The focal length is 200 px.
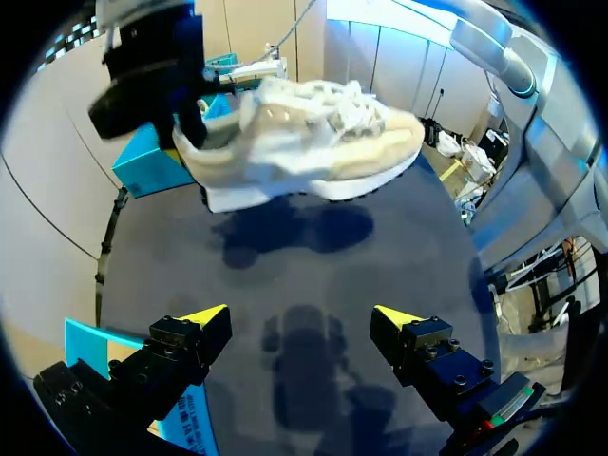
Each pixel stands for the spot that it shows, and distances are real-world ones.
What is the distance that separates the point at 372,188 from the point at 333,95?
0.350 feet

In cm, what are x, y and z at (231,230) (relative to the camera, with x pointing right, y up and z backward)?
(-14.7, 0.5, -40.3)

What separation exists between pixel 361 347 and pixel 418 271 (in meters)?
0.188

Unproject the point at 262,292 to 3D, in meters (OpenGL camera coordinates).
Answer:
(-0.069, -0.104, -0.339)

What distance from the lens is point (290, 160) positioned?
17.8 cm

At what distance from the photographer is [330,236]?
1.291 feet

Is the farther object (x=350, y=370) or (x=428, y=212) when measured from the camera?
(x=428, y=212)

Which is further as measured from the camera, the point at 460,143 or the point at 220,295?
the point at 460,143

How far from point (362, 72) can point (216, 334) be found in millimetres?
2360

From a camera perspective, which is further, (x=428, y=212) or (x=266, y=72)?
(x=266, y=72)

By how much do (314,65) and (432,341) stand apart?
2.365 meters

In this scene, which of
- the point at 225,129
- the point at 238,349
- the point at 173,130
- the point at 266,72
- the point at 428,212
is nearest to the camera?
the point at 173,130

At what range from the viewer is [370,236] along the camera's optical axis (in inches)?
15.45

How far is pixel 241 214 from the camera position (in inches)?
16.64

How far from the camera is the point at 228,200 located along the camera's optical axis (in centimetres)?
22.8

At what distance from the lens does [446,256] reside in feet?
1.194

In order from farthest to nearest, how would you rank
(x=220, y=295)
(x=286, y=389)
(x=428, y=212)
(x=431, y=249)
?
(x=428, y=212), (x=431, y=249), (x=220, y=295), (x=286, y=389)

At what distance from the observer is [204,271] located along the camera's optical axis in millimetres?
357

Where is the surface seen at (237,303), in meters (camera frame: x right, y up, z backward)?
(-0.115, -0.125, -0.328)

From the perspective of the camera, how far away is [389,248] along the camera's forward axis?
377mm

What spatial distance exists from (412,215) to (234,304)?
42.5cm

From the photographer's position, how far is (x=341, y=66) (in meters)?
1.463

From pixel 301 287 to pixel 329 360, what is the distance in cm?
13.8
